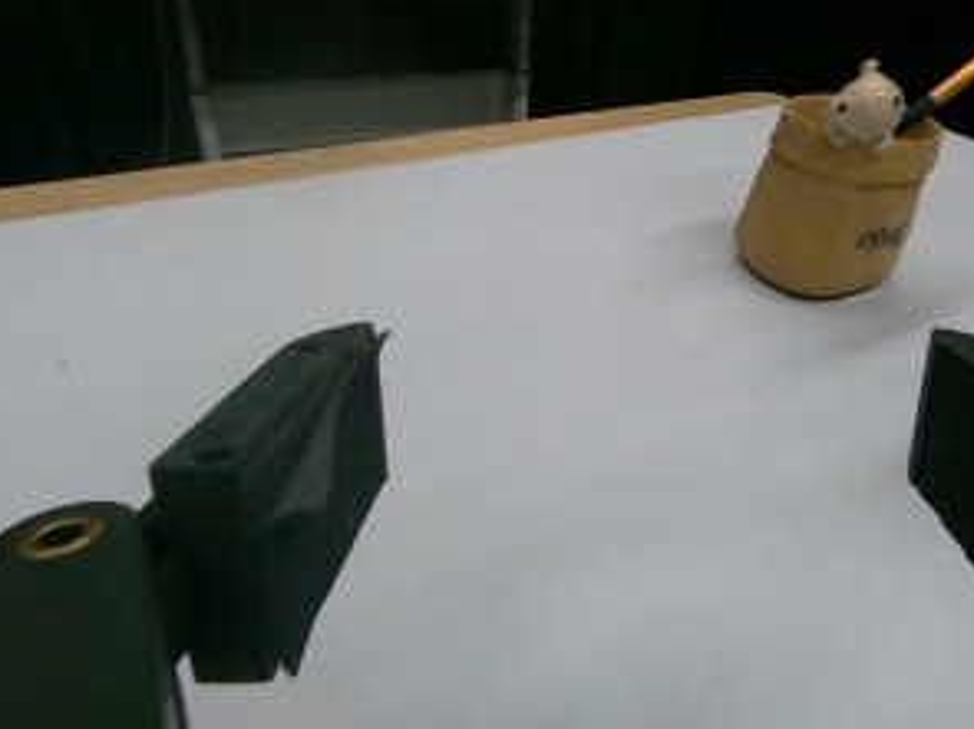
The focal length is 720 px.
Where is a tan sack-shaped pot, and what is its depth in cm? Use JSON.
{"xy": [840, 206], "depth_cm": 31.7}
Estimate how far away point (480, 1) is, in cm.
172.7
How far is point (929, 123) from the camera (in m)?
0.338
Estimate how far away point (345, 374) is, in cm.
8.7
